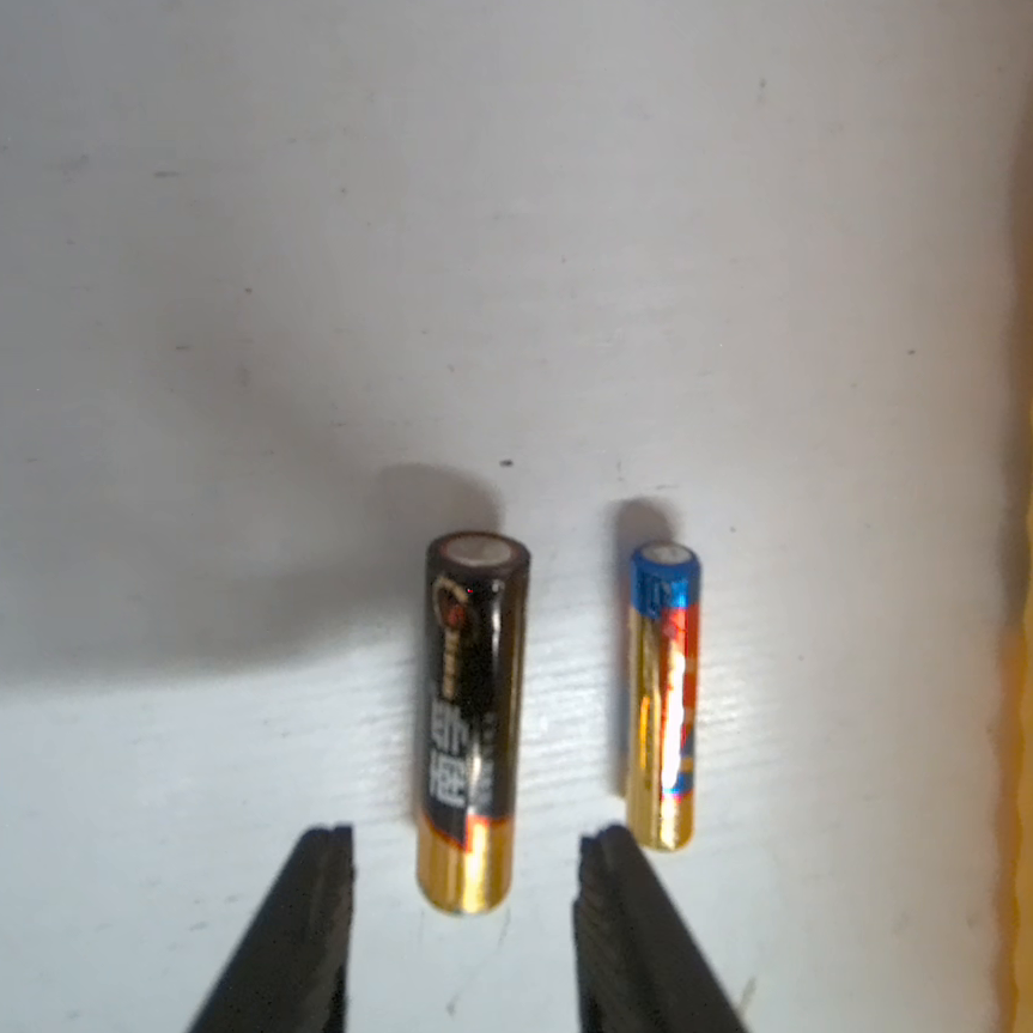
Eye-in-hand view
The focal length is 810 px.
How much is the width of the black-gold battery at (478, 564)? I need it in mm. 12 millimetres
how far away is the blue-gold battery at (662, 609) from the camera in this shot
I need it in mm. 111 millimetres
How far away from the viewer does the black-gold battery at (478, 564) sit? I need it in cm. 10.3 centimetres
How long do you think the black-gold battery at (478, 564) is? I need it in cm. 5.1 centimetres
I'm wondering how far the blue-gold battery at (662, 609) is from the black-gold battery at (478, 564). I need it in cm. 2.7 centimetres
